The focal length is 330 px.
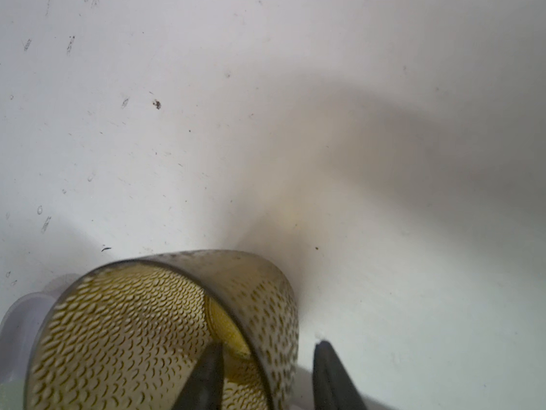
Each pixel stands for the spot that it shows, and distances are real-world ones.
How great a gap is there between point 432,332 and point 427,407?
3.2 cm

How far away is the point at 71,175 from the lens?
214 millimetres

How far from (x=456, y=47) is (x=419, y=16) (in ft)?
0.078

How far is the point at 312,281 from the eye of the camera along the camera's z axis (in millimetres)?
175

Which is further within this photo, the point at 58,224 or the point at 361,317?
the point at 58,224

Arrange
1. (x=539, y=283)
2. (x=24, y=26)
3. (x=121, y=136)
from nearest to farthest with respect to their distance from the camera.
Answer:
(x=539, y=283) → (x=121, y=136) → (x=24, y=26)

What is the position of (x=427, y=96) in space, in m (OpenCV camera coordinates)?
(0.077, -0.051, 0.159)

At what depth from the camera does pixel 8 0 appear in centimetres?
23.1

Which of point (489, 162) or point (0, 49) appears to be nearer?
point (489, 162)

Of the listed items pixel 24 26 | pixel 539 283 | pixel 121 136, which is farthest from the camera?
pixel 24 26

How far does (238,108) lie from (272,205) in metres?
0.056

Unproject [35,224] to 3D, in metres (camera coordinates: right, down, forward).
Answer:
(-0.161, 0.011, 0.221)

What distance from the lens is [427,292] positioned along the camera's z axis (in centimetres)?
16.1

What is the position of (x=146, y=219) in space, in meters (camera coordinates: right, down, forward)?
(-0.077, 0.007, 0.199)

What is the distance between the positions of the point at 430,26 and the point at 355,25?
0.037 m

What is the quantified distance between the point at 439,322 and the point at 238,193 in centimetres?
11.5

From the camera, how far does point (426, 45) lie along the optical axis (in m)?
0.159

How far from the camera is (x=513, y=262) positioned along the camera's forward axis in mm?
152

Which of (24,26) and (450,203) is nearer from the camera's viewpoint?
(450,203)

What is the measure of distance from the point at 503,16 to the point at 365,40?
64 mm

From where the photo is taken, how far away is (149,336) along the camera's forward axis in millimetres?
146

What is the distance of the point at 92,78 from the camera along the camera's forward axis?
210mm

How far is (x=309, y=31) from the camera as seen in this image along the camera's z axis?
0.566ft
